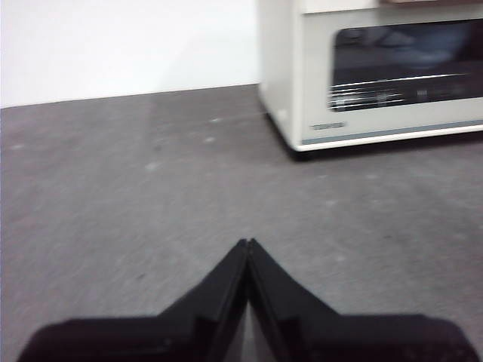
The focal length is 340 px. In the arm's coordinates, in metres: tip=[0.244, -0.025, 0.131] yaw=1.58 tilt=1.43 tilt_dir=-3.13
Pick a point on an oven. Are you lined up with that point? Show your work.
Oven: pixel (377, 76)
Spot straight below the gripper: below the image
Error right in the image ≈ 0.141 m
Error up in the image ≈ 0.288 m
Image right, in the arm's axes = (cos(yaw), sin(yaw)) = (cos(1.58), sin(1.58)) = (-0.009, 1.000)
Image up, in the arm's axes = (-sin(yaw), cos(yaw)) = (-1.000, -0.009)
Move = error right × image right + error up × image up = 0.141 × (-0.009, 1.000) + 0.288 × (-1.000, -0.009) = (-0.289, 0.138) m
New position = tip + move = (0.244, -0.025) + (-0.289, 0.138) = (-0.045, 0.113) m
Distance to move = √((-0.289)² + 0.138²) = 0.320 m
Lined up (within 0.02 m)? 0.320 ≥ 0.02, so no
